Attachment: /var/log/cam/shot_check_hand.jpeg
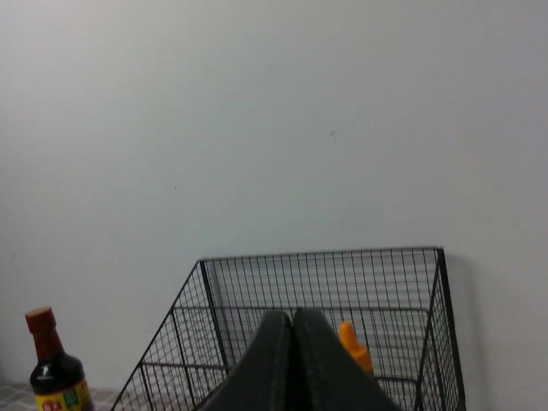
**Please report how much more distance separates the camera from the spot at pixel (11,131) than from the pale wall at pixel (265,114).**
about 19.4 cm

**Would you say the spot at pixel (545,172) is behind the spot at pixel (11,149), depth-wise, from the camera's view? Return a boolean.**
false

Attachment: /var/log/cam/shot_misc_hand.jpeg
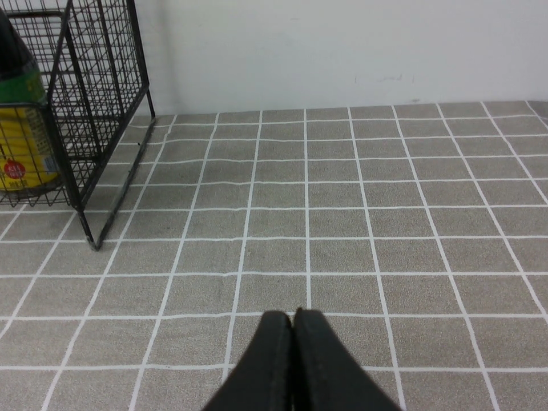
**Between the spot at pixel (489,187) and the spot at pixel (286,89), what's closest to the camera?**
the spot at pixel (489,187)

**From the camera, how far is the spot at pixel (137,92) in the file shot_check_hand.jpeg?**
about 69.7 cm

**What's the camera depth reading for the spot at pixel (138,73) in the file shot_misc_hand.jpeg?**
about 54.2 cm

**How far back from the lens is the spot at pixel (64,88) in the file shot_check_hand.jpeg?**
about 75.1 cm

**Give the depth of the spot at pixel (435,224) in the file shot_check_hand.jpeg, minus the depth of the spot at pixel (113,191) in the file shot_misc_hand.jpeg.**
11.2 cm

